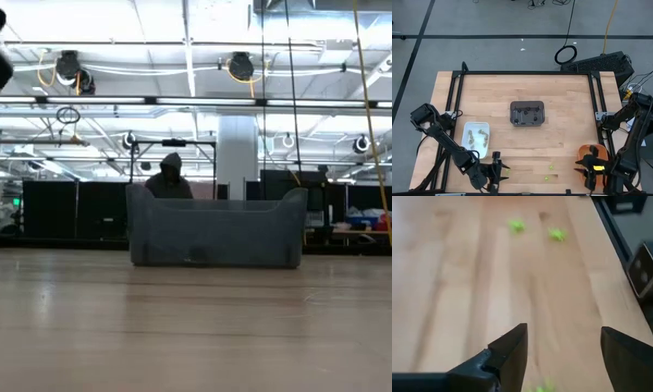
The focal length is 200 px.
<question>how much to nudge the hand left or right for the black frame rail located at column 617, row 244</question>
<answer>Right 8.9 cm</answer>
<question>Vertically, in the tool's frame, how far is it from the tool tip's line to the black frame rail located at column 617, row 244?</question>
<answer>Up 3.5 cm</answer>
<question>Determine if the end effector, advanced 8 cm along its pointing direction, would still be short of the black frame rail located at column 617, row 244. (yes/no)</question>
<answer>Yes</answer>
